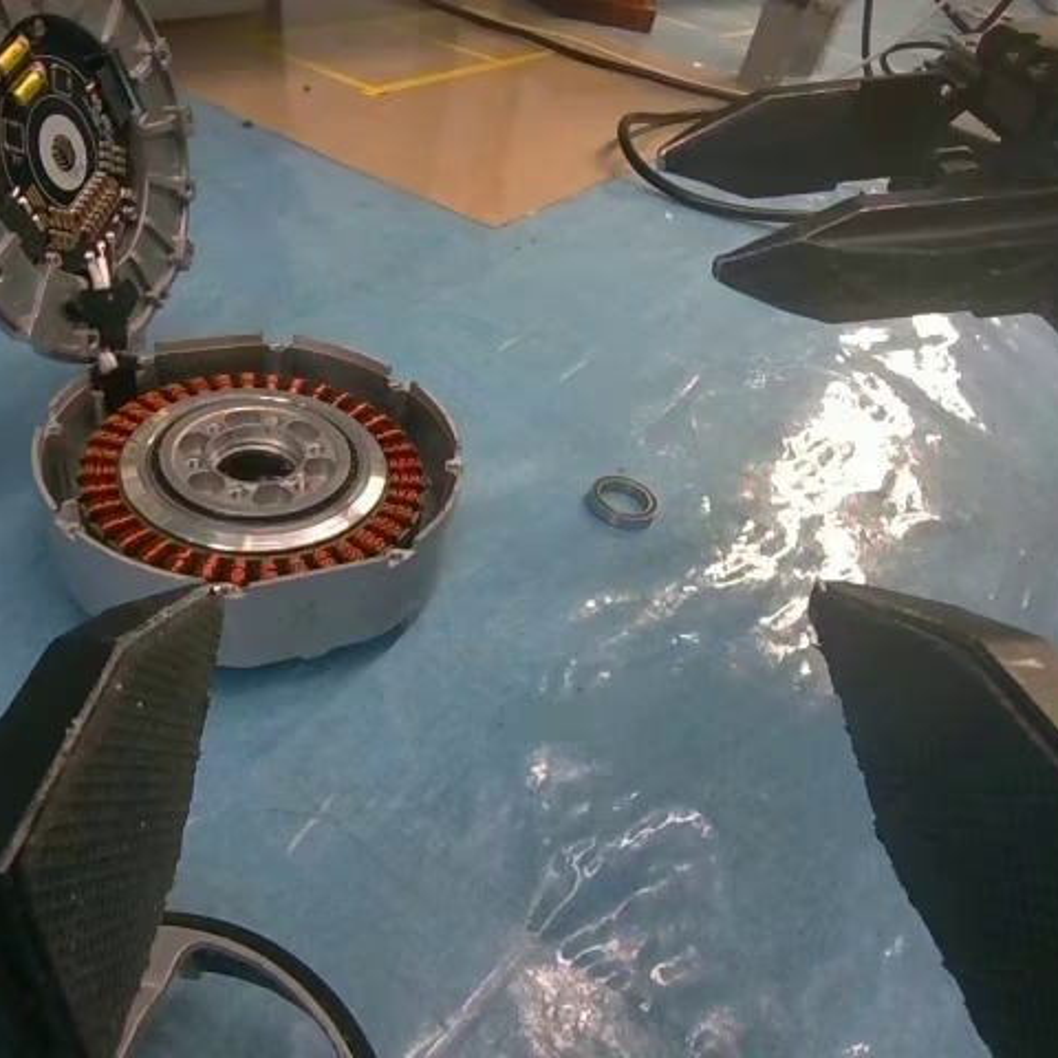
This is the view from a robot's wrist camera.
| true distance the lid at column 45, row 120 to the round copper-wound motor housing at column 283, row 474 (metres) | 0.09 |
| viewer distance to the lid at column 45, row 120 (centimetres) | 19 |
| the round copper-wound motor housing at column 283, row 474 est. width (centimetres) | 9 |
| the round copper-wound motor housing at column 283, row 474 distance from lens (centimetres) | 20 |
